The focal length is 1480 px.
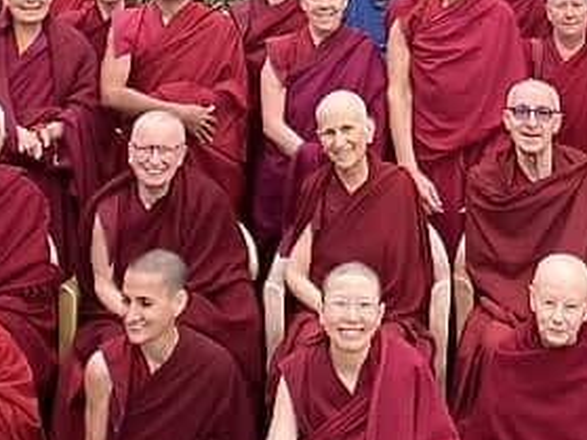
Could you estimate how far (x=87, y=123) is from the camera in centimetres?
578

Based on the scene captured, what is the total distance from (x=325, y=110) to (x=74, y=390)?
48.9 inches

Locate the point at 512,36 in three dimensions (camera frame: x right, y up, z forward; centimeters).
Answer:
(87, 73, 580)

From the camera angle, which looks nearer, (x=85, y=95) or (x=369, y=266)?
(x=369, y=266)

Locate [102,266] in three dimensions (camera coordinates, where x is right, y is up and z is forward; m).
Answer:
(-0.65, -0.16, 5.19)

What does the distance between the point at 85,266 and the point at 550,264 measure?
180cm

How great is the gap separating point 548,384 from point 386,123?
1.73 m

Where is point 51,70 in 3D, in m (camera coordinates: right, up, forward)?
(-0.93, 0.58, 5.83)

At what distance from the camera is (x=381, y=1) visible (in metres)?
6.49

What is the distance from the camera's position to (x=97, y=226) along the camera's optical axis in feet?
17.1

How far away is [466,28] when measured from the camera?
581 centimetres

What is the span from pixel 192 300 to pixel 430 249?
32.8 inches

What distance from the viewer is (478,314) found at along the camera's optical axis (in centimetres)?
504

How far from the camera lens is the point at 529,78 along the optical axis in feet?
18.6

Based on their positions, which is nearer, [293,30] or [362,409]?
[362,409]

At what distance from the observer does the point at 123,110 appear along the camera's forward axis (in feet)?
19.5

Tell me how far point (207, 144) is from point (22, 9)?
873 mm

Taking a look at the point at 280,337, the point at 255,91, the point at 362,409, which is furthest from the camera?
the point at 255,91

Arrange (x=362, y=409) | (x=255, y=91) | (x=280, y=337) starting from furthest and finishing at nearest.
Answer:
(x=255, y=91) > (x=280, y=337) > (x=362, y=409)

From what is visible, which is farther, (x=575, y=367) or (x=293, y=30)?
(x=293, y=30)

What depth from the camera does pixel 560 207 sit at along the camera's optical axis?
5.09m

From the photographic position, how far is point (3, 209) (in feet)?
16.9

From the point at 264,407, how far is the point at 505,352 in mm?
972
